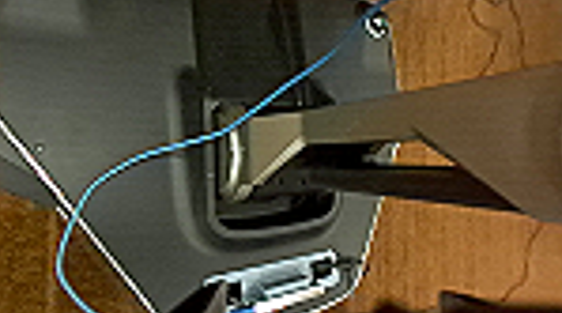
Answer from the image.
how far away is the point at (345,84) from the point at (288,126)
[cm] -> 31.6 centimetres.
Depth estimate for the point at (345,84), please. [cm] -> 61.1 centimetres.
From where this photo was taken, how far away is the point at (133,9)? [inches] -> 16.8 inches.
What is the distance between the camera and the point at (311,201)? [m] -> 0.552 metres.
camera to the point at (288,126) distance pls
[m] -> 0.330 metres.
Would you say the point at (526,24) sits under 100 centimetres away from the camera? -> No.
